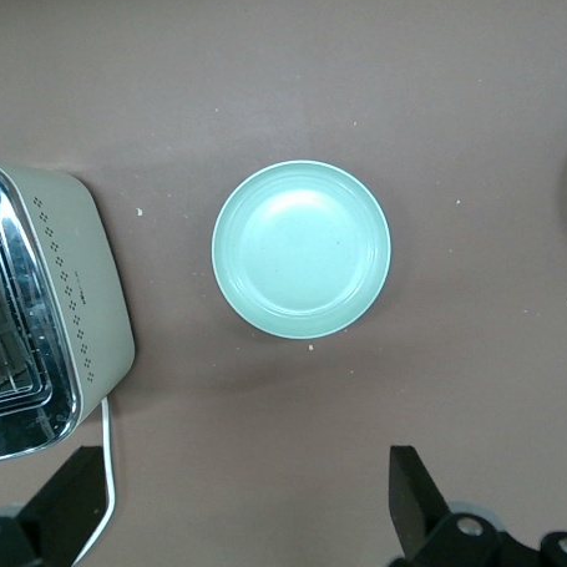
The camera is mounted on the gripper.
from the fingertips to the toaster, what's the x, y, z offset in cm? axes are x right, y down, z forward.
[-19.9, -8.6, 20.9]
